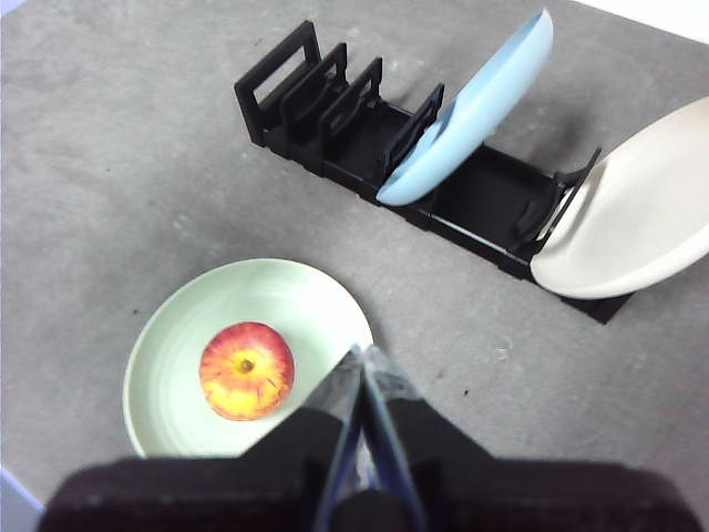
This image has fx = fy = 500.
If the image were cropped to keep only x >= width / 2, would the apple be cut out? Yes.
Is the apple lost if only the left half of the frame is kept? No.
